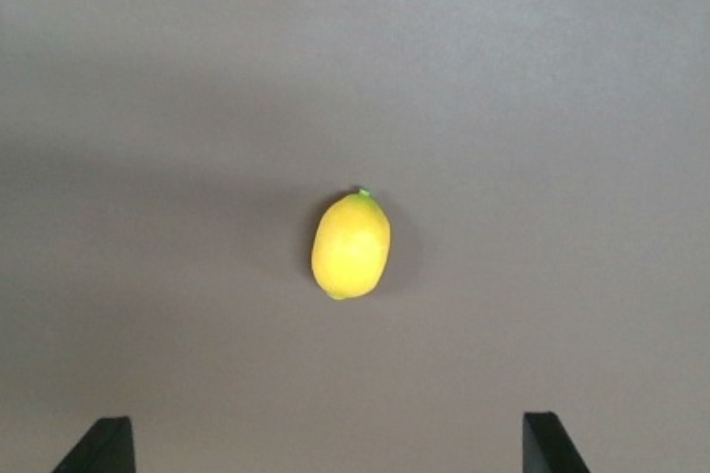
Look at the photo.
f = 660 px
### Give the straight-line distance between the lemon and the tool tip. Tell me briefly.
roughly 355 millimeters

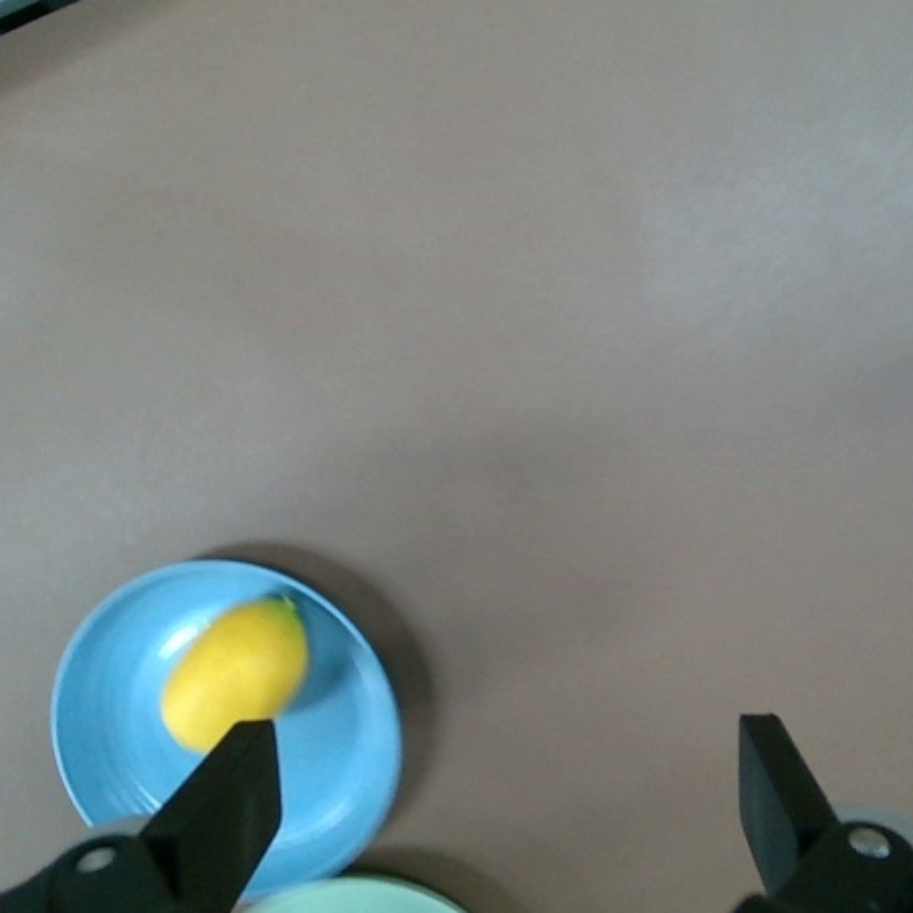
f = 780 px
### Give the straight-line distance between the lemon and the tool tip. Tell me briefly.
roughly 293 millimeters

